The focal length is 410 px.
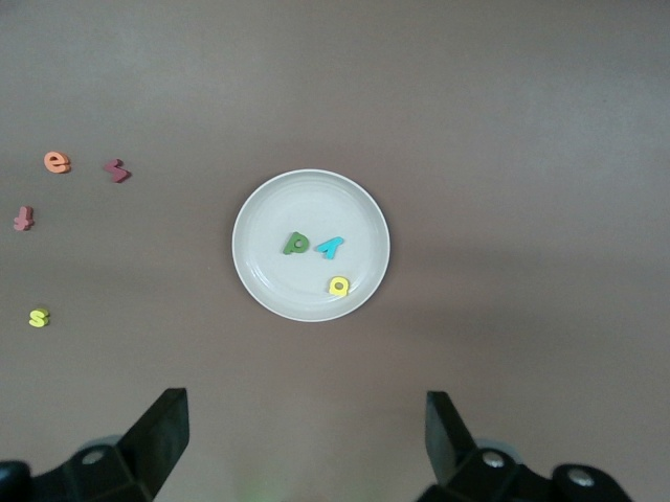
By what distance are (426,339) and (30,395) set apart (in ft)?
1.911

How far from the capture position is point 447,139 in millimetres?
501

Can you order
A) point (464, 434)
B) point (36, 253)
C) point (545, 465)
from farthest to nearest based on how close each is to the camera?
1. point (545, 465)
2. point (36, 253)
3. point (464, 434)

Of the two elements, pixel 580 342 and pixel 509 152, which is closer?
pixel 509 152

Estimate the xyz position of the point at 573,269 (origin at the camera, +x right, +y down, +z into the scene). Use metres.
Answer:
(0.317, 0.022, 0.542)

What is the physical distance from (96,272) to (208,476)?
0.354 m

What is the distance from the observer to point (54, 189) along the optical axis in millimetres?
515

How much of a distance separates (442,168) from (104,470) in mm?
478

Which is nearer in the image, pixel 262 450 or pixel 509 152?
pixel 509 152

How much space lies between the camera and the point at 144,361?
1.894 ft

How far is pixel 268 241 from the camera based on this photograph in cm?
52.7

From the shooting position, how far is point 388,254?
536mm

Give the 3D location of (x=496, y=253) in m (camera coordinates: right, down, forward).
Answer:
(0.211, 0.001, 0.537)

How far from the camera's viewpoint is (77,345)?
0.570 metres

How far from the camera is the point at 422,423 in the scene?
597 millimetres

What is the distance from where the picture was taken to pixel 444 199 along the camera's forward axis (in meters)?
0.519

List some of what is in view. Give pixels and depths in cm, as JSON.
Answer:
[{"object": "beige plate", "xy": [304, 204], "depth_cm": 51.6}]

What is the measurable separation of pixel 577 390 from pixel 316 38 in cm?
59.8
